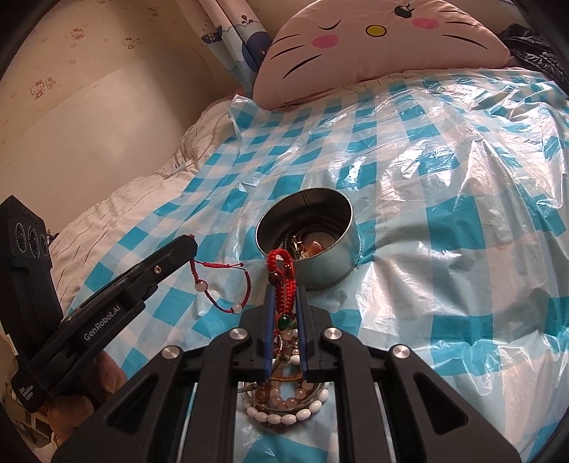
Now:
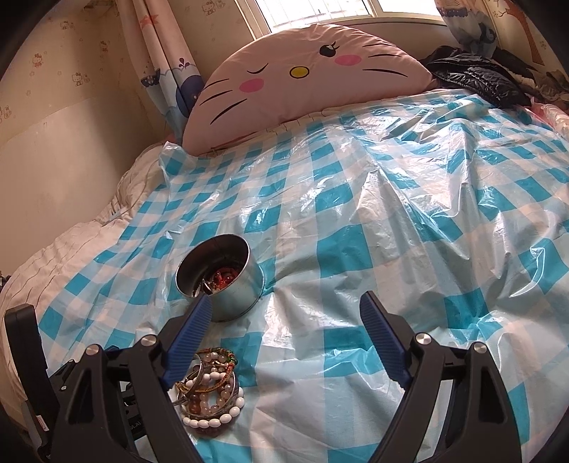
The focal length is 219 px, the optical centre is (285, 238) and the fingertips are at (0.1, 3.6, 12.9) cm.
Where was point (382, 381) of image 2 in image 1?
[488, 385]
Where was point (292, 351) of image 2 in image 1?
[395, 337]
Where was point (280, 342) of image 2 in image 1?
[382, 325]
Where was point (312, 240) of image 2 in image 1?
[419, 206]
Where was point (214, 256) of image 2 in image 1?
[300, 212]
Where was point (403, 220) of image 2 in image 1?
[516, 200]
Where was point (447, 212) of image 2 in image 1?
[552, 202]
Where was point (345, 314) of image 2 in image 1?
[456, 299]
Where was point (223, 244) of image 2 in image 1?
[314, 198]
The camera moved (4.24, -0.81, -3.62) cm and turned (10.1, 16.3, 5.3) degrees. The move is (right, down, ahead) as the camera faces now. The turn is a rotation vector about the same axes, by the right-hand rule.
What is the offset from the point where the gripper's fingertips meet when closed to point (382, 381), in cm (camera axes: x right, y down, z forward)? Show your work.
Same point in image 1: (488, 385)
Lens distortion: too large to triangulate
Estimated depth: about 11.3 cm
Right of the camera: about 6.5 cm
Down from the camera: about 9.5 cm
From the fingertips = (right, down, depth) - fingertips = (6.5, 9.5, 11.3) - (0.1, 3.6, 12.9) = (6.4, 5.9, -1.6) cm
Would closing now pinch that exact spot? no
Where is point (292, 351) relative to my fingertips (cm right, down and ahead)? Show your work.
Same point in image 1: (395, 337)
Lens distortion: too large to triangulate
Estimated depth: about 17.4 cm
Right of the camera: about 0.6 cm
Down from the camera: about 9.8 cm
From the fingertips = (right, down, depth) - fingertips = (0.6, 9.8, 17.4) - (0.1, 3.6, 12.9) = (0.5, 6.2, 4.5) cm
Would closing now pinch that exact spot? no
